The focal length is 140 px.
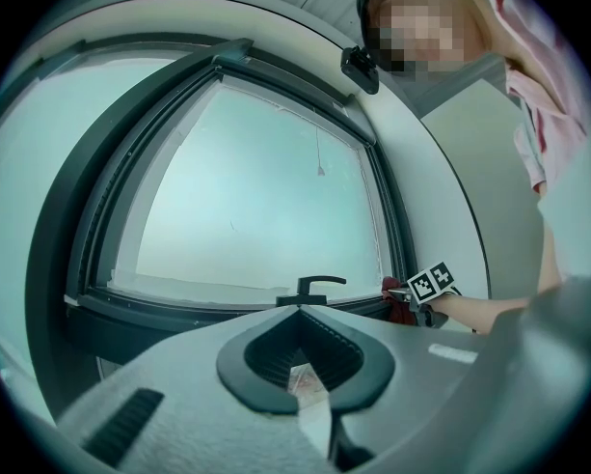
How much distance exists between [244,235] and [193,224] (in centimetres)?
10.8

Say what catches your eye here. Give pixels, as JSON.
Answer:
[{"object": "cloth", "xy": [399, 304]}]

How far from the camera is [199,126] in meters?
0.306

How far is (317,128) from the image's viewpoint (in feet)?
1.893

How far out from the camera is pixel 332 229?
1.441 ft

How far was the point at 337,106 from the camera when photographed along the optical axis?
0.921 m

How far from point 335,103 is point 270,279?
137.6 centimetres

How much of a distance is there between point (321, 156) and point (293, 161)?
0.499 ft

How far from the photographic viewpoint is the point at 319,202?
44.4 cm

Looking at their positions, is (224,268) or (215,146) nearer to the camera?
(224,268)

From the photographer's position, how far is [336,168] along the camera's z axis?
1.805 feet

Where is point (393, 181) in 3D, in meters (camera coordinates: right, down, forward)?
(0.452, -0.253, 0.573)

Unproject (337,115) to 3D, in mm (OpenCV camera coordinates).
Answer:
(186, -533, 515)

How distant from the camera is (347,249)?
0.452 meters

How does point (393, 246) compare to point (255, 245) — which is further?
point (393, 246)

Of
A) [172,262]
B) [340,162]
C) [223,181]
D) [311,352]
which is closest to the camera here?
[311,352]

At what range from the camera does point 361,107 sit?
30.74 inches

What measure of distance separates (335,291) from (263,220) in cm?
26.7
